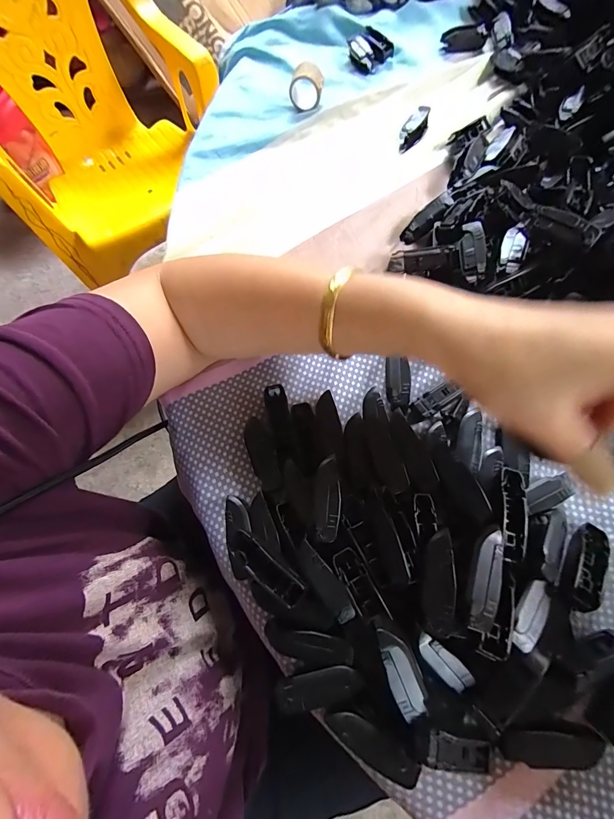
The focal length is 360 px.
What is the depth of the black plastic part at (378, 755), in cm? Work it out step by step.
Endpoints: (324, 715), (418, 776)
Actual span ≈ 6.3 cm
Span in pixels = sqrt((418 - 324)^2 + (776 - 715)^2) = 112 px
Depth = focal length * actual span / span in pixels = 360 * 6.3 / 112 = 20.2 cm
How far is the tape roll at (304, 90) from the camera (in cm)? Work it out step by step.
Endpoints: (310, 61), (300, 113)
Actual span ≈ 5.4 cm
Span in pixels = sqrt((310 - 300)^2 + (113 - 61)^2) = 53 px
Depth = focal length * actual span / span in pixels = 360 * 5.4 / 53 = 36.7 cm
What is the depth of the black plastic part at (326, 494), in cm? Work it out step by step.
Endpoints: (327, 458), (327, 543)
Actual span ≈ 5.5 cm
Span in pixels = 543 - 458 = 85 px
Depth = focal length * actual span / span in pixels = 360 * 5.5 / 85 = 23.3 cm
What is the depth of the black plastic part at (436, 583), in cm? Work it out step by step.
Endpoints: (438, 531), (438, 638)
Actual span ≈ 6.0 cm
Span in pixels = 638 - 531 = 107 px
Depth = focal length * actual span / span in pixels = 360 * 6.0 / 107 = 20.2 cm
